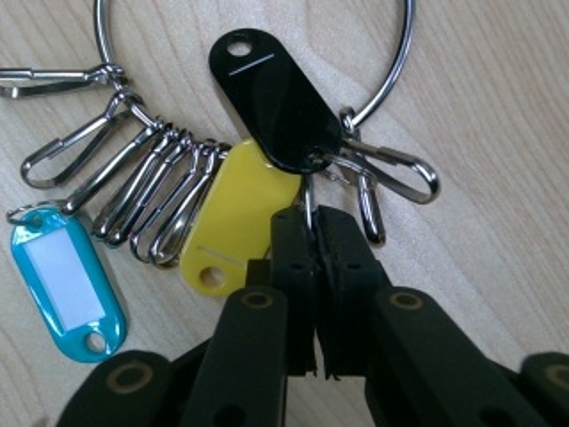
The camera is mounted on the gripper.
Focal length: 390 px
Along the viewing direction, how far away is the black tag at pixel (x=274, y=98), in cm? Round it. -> 10 cm
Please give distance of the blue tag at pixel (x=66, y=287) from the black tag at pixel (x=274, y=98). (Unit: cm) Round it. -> 8 cm
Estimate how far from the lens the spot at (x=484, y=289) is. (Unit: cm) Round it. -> 12 cm
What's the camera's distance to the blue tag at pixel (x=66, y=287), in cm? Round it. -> 11 cm
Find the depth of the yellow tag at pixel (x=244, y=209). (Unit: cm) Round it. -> 11 cm
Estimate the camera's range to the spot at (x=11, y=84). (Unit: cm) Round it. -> 11 cm
